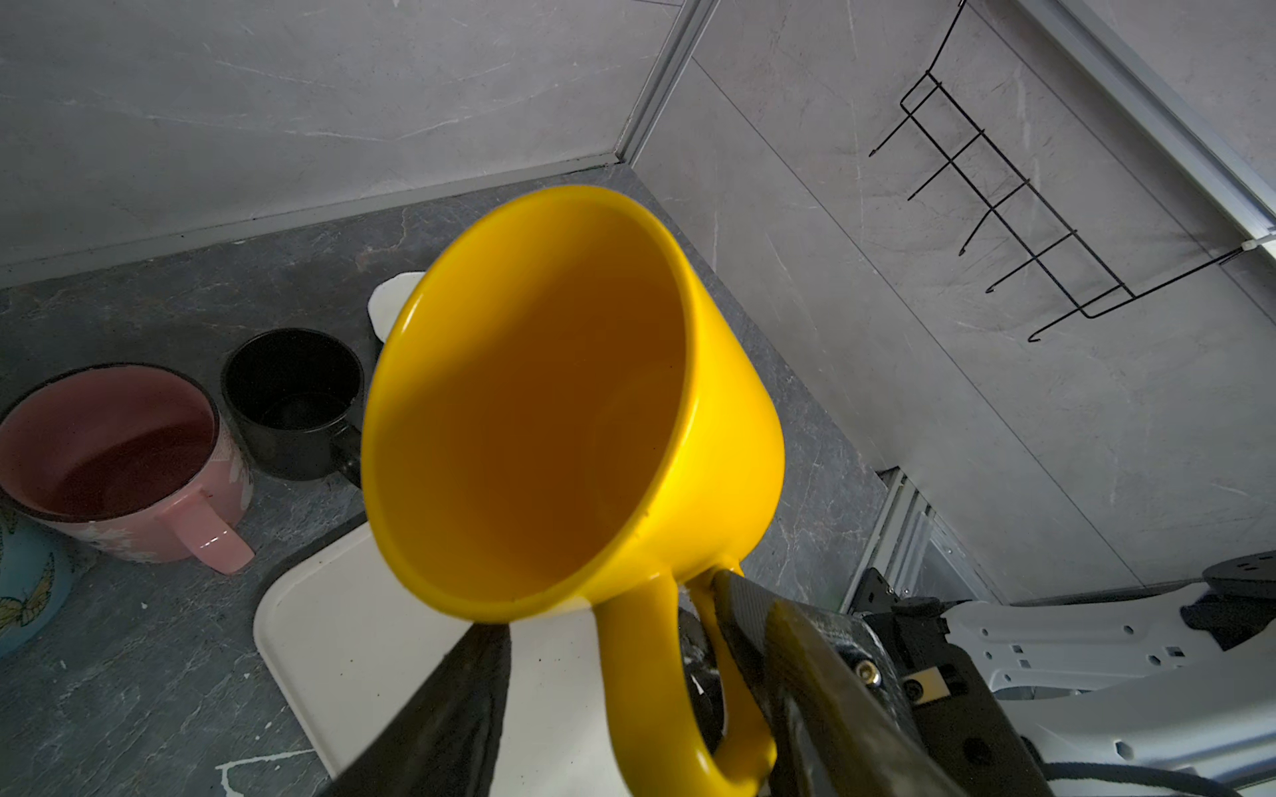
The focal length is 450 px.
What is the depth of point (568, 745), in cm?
37.3
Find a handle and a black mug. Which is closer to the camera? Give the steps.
Handle: at (642, 689), depth ≈ 7.2 cm
Black mug: at (293, 400), depth ≈ 37.2 cm
Compare the depths: 7.2 < 37.2
Answer: handle
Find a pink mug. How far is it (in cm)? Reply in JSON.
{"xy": [117, 455], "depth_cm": 29.0}
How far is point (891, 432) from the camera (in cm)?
75.9
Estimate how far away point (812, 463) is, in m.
0.68
